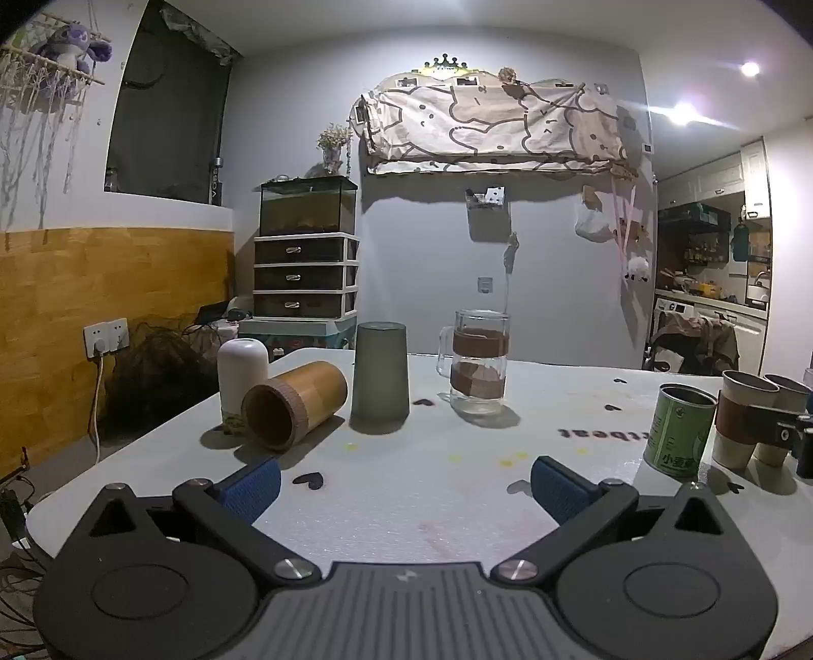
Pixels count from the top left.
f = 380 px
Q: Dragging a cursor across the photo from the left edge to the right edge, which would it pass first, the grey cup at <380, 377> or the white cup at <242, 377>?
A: The white cup.
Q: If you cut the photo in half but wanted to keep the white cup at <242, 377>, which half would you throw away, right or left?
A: Right.
